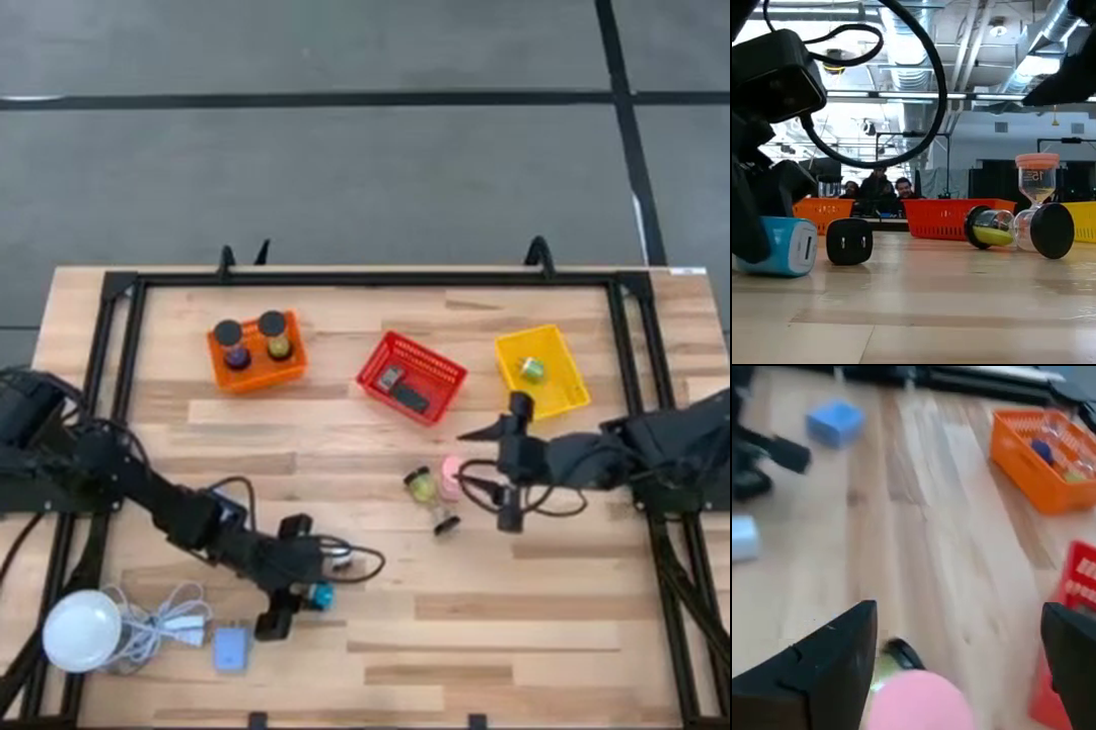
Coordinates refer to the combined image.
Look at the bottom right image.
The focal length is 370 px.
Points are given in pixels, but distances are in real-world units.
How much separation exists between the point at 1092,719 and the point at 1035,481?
37.1 centimetres

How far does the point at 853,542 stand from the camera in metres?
0.337

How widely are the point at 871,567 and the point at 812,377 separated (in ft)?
1.202

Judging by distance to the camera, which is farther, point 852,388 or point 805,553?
point 852,388

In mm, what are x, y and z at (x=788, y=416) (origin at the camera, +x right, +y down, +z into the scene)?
(-154, -161, 462)

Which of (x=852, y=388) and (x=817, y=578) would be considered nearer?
(x=817, y=578)

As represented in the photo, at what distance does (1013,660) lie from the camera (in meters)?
0.283

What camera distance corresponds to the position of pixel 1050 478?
15.45 inches

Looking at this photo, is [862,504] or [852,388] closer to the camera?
[862,504]

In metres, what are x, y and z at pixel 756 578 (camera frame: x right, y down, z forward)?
(-0.123, 0.024, 0.292)

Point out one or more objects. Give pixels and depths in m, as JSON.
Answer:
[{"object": "pink cylinder", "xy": [919, 712], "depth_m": 0.145}]

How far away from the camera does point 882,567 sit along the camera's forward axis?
0.323 m

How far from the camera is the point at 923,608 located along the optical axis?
30.1cm

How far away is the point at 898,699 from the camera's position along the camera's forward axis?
14.7 centimetres

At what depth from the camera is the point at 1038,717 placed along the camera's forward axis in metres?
0.248

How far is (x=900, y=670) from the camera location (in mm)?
219

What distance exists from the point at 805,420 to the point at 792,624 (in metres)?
0.256

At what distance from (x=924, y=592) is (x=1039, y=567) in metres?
0.126
